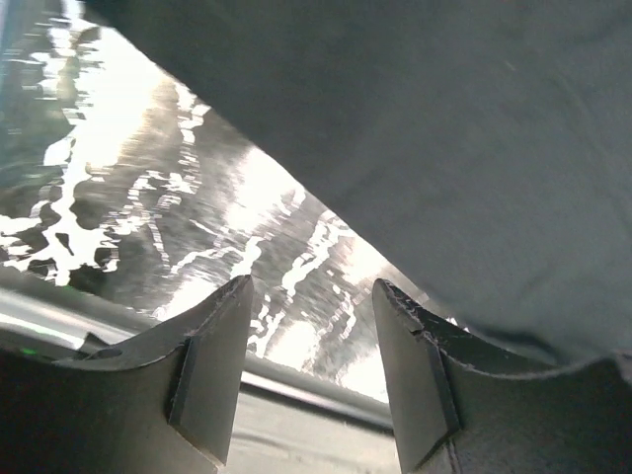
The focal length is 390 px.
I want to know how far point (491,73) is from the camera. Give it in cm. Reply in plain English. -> The camera sees point (491,73) at a depth of 19.4 cm.
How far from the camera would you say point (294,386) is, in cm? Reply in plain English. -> The camera is separated from point (294,386) by 31.2 cm.
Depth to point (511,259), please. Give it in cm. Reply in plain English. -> The range from the camera to point (511,259) is 26.1 cm.
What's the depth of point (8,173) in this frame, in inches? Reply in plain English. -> Relative to the camera, point (8,173) sits at a depth of 7.7 in.
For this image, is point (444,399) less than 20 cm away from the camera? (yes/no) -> yes
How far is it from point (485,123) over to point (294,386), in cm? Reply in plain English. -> Between point (485,123) and point (294,386), the distance is 23.7 cm.
